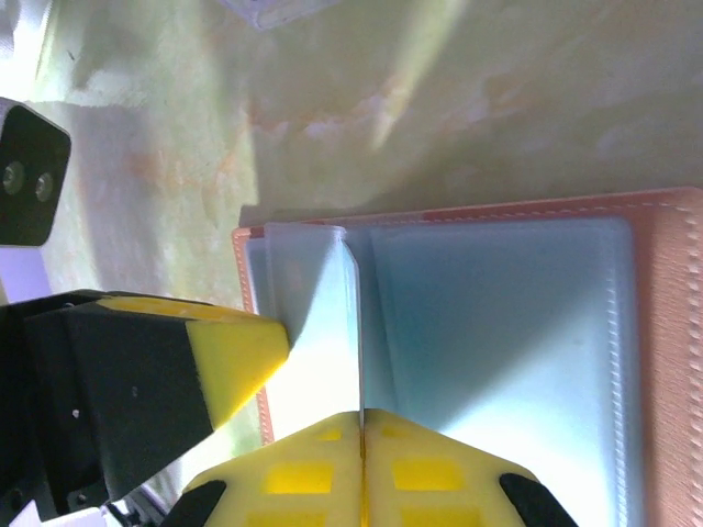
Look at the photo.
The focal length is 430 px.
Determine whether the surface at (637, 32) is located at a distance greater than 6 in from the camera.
nope
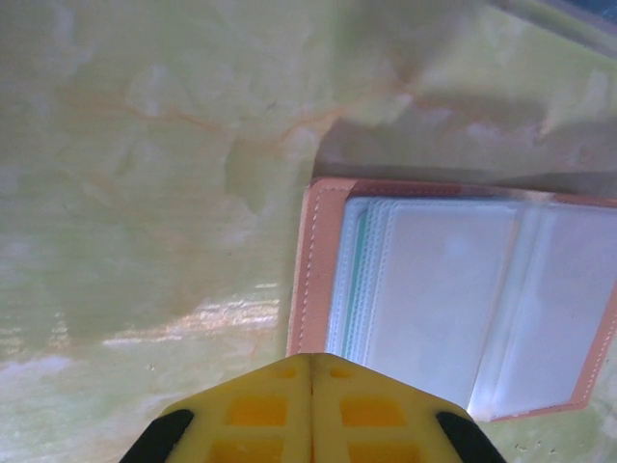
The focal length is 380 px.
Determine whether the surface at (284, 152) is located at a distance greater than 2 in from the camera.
yep
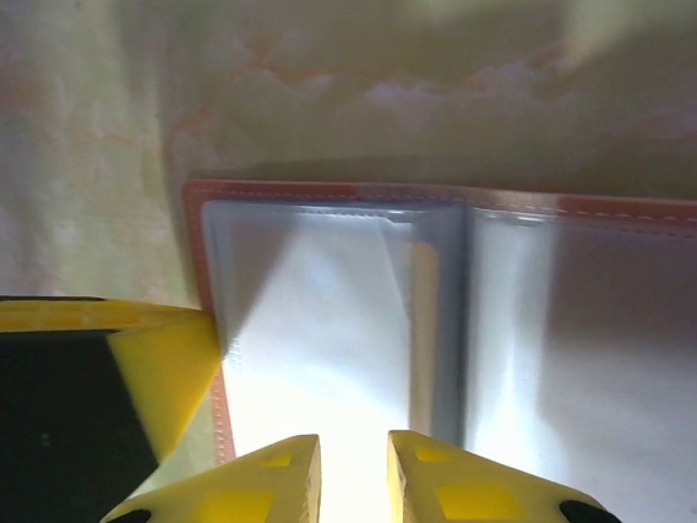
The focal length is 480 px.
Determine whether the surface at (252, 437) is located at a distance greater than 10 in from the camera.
nope
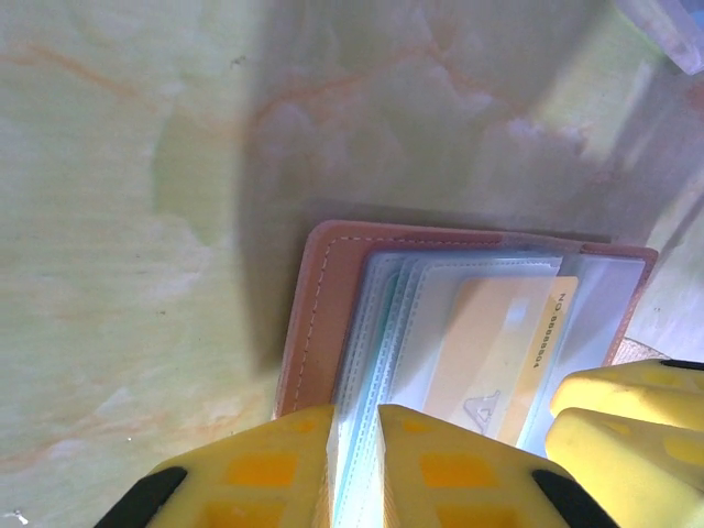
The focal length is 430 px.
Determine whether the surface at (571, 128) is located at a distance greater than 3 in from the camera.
yep
